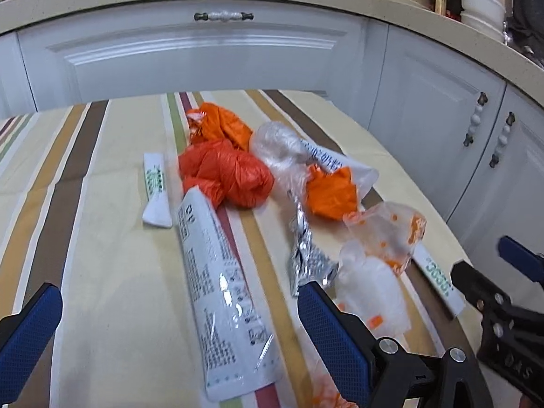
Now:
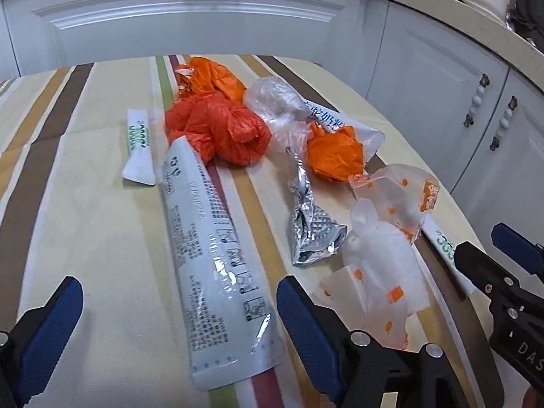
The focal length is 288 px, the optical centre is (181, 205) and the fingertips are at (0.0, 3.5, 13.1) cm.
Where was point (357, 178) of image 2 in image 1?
[351, 216]
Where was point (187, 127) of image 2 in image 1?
[199, 173]
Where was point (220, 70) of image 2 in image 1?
[228, 116]
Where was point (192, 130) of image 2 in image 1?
[203, 177]
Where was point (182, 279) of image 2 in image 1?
[198, 311]
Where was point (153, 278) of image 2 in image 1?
[172, 310]
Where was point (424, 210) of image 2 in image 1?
[412, 242]
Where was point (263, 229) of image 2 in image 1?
[266, 266]
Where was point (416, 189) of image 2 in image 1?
[405, 223]
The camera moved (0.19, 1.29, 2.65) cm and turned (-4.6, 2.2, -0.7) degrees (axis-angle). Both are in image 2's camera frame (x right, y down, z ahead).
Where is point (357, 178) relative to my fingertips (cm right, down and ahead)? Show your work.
In image 1: (351, 216)
Lens distortion: noticeable, but triangulation still works here
Corrected for the turn = (351, 216) rotated by (4.6, -2.2, 0.7) degrees = (336, 195)
Parallax in x = 336 − 357 = -21 px
Pixels from centre = 336 − 181 = 155 px
Depth = (focal length × move right − pixels from centre × move ahead) / parallax = (288 × 0.19 − 155 × 2.65) / (-21) = (54.72 − 410.75) / (-21) = -356.03 / (-21) = 17.0 cm
Right of the camera ≈ 12.1 cm
Down from the camera ≈ -1.9 cm
Offset = (right, down, depth) − fingertips = (12.1, -1.9, 17.0) − (0.0, 3.5, 13.1) = (12.1, -5.4, 3.9) cm
Is that point where the fingertips would close? no
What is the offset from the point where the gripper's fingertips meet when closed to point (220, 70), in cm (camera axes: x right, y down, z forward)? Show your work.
In image 1: (228, 116)
Lens distortion: too large to triangulate
Depth by eye ≈ 23.4 cm
Right of the camera ≈ 3.5 cm
Down from the camera ≈ -12.0 cm
Offset = (right, down, depth) − fingertips = (3.5, -12.0, 23.4) − (0.0, 3.5, 13.1) = (3.5, -15.5, 10.3) cm
Is that point where the fingertips would close? no
